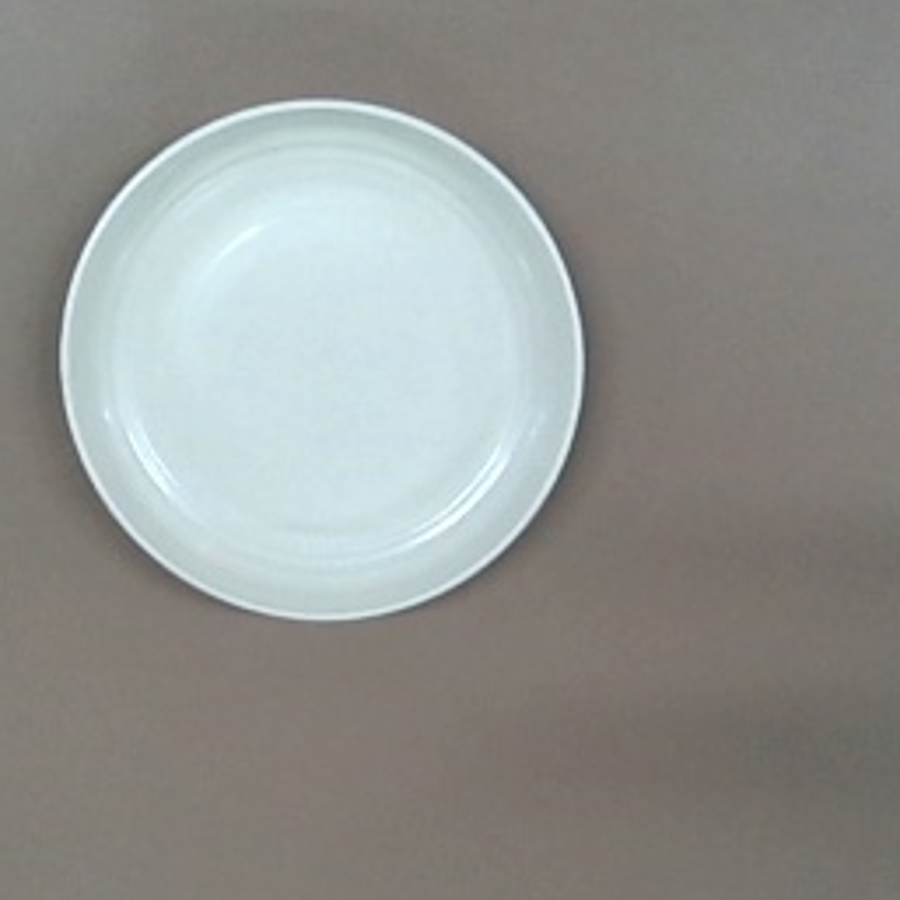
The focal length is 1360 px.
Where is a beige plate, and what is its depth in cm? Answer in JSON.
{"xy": [320, 355], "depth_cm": 53.6}
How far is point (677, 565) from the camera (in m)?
0.568
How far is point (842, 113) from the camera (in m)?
0.527
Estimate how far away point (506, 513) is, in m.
0.542
